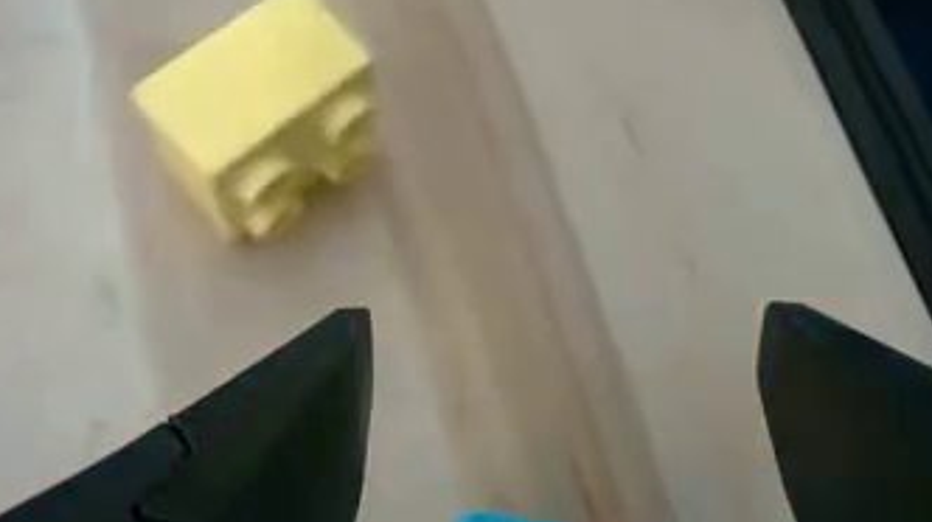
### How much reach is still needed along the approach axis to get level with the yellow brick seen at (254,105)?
About 3.4 cm, forward only.

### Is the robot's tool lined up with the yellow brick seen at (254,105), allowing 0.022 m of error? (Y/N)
N.

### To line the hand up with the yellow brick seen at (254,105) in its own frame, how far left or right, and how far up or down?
It's 4.5 cm left and 2.0 cm up in the gripper's frame.

